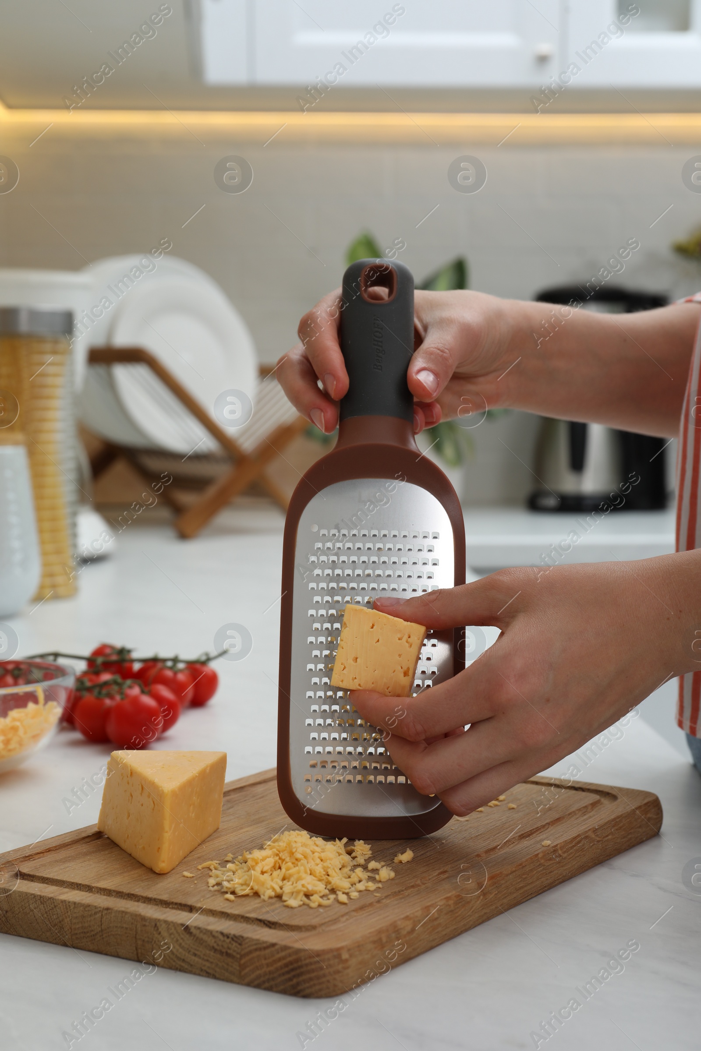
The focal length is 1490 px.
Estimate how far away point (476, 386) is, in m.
0.899
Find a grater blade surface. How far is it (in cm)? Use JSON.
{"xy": [330, 579], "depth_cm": 71.8}
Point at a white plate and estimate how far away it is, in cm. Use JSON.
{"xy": [97, 334], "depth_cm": 160.0}
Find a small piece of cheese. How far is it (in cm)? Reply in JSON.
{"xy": [162, 803], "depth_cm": 65.8}
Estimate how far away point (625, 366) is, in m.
0.946
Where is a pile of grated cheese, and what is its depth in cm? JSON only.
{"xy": [301, 871], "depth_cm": 64.6}
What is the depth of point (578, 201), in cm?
186.4
